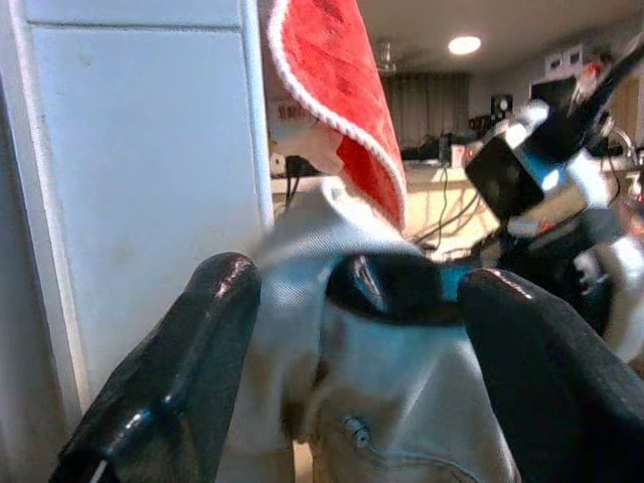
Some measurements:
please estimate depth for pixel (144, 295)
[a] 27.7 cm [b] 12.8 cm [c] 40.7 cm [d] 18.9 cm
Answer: [a]
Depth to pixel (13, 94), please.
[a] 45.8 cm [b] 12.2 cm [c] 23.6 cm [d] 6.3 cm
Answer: [c]
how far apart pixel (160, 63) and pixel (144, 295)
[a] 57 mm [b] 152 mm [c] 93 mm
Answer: [b]
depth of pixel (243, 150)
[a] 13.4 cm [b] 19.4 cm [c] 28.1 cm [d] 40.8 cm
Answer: [c]
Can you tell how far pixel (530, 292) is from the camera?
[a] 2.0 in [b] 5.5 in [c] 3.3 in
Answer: [c]
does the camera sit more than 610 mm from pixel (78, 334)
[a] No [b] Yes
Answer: [a]
